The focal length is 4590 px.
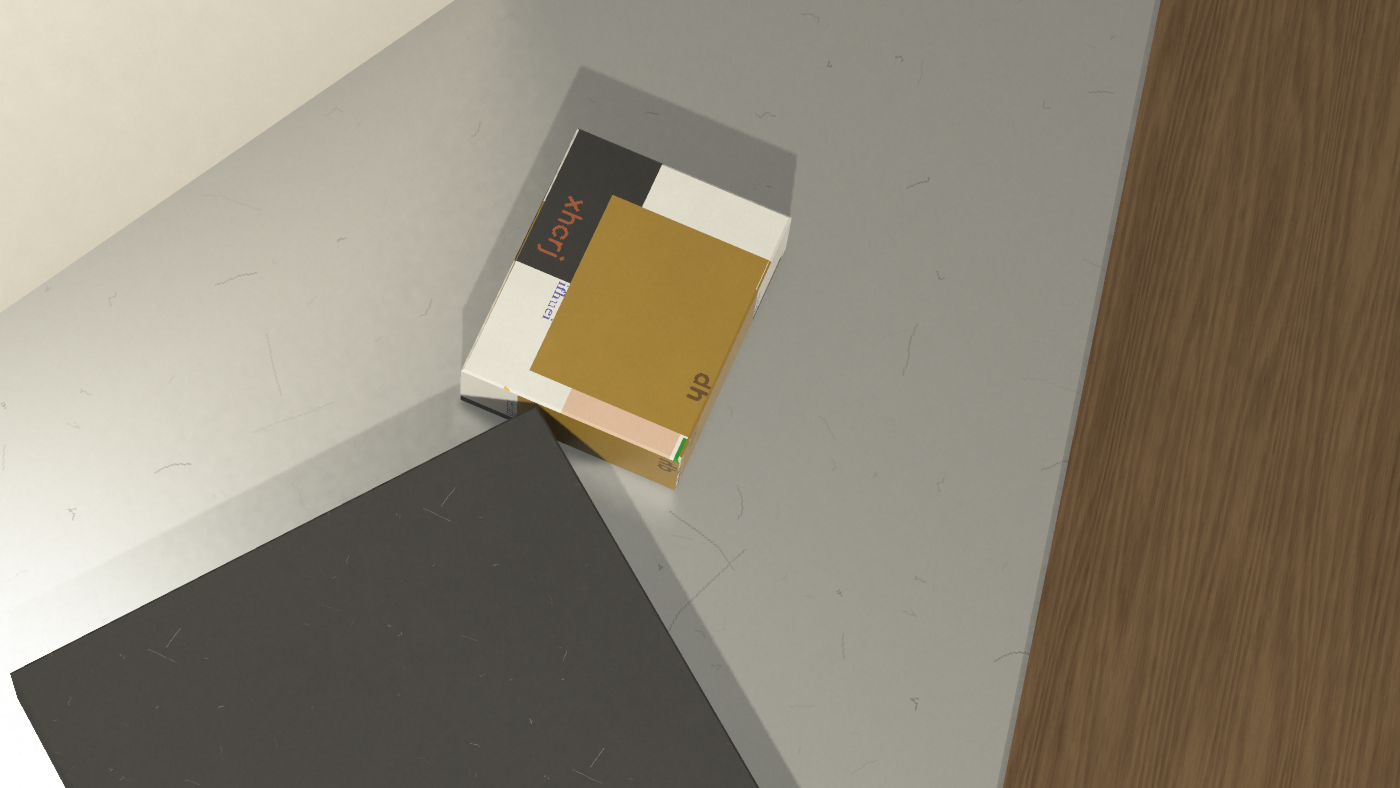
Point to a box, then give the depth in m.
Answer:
(625, 307), 1.449 m

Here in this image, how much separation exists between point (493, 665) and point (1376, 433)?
3.815 feet

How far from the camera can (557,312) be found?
1.448m

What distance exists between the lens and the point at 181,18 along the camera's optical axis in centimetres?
137.4

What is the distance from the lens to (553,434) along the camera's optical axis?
1.433 metres

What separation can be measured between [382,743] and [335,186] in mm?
198

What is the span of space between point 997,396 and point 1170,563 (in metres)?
0.993

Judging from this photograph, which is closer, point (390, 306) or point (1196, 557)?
point (390, 306)

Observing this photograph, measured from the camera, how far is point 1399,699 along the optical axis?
7.983 feet

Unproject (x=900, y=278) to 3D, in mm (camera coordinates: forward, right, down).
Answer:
(1488, 65, -37)

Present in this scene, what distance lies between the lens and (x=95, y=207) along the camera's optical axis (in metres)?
1.449

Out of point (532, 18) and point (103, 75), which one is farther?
point (532, 18)

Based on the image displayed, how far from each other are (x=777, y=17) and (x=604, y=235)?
0.111 m

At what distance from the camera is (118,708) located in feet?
4.575

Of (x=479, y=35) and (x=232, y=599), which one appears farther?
(x=479, y=35)

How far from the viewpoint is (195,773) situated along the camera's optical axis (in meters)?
1.389

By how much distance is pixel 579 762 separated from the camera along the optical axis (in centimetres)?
139.7

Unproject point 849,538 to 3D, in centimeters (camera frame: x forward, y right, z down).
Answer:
(145.7, 4.7, 4.6)
